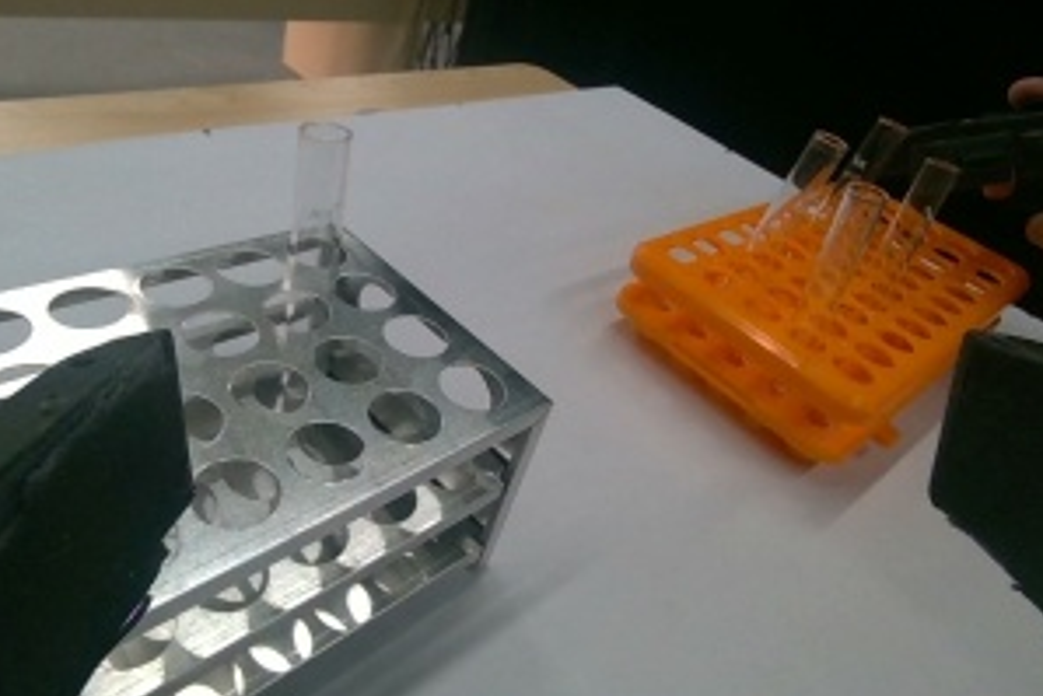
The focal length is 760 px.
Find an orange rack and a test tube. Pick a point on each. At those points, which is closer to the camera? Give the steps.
Orange rack: pixel (820, 368), depth ≈ 30.2 cm
Test tube: pixel (323, 159), depth ≈ 21.2 cm
Depths: 21.2 < 30.2
Answer: test tube
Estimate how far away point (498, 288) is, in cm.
38.3
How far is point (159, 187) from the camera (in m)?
0.379
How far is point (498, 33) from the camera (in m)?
1.486
